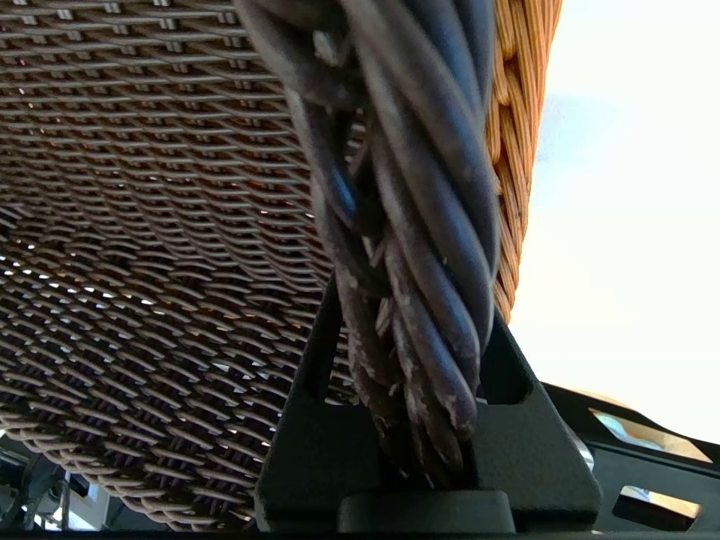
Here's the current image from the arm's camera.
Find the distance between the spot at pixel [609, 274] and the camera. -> about 25.3 centimetres
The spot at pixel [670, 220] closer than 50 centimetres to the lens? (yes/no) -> yes
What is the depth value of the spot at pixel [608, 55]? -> about 19.2 centimetres
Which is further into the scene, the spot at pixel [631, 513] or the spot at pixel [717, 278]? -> the spot at pixel [631, 513]
